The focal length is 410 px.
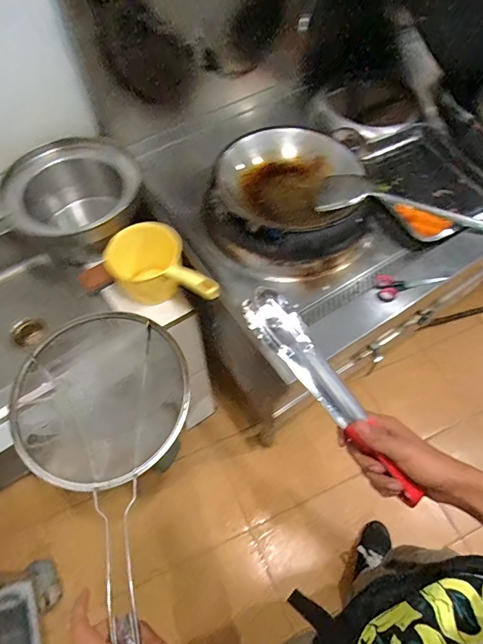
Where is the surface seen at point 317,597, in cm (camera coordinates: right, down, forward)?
(22.2, 80.4, 120.2)

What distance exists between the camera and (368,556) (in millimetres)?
1169

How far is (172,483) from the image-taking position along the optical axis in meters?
1.29

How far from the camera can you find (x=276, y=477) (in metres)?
1.33

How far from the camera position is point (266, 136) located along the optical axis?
2.892 feet

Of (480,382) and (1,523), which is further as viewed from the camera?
(480,382)

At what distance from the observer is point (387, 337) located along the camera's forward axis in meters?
1.03

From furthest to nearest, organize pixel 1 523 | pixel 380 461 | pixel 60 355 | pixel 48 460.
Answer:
pixel 1 523
pixel 60 355
pixel 48 460
pixel 380 461

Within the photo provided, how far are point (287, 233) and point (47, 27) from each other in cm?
62.4

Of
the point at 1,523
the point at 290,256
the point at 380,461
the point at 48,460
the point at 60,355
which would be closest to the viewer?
the point at 380,461

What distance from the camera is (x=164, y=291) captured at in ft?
2.82

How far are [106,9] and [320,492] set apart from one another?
1.37 meters

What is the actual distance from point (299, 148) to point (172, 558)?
1156 millimetres

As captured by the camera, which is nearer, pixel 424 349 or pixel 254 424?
pixel 254 424

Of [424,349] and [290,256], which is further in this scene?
[424,349]

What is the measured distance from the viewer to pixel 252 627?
1.15 metres

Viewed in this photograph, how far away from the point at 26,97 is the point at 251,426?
1.08m

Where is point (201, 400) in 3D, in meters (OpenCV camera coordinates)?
(-0.135, 0.262, 1.382)

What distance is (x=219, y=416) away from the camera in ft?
4.54

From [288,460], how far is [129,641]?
97.5 cm

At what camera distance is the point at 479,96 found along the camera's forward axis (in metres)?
1.00

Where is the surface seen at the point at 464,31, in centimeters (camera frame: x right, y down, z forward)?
(48.3, -63.0, 89.4)

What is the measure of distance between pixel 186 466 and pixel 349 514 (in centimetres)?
53.3
